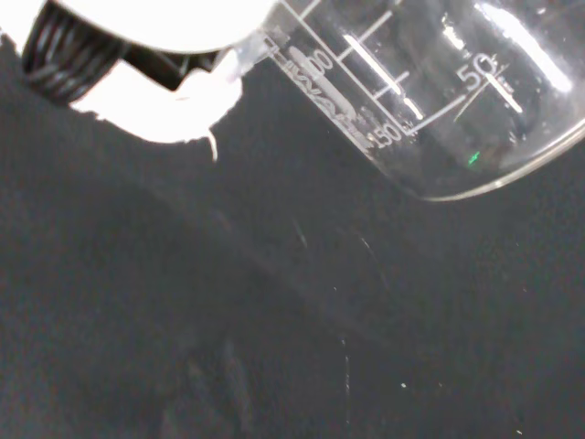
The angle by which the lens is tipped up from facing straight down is 21°.
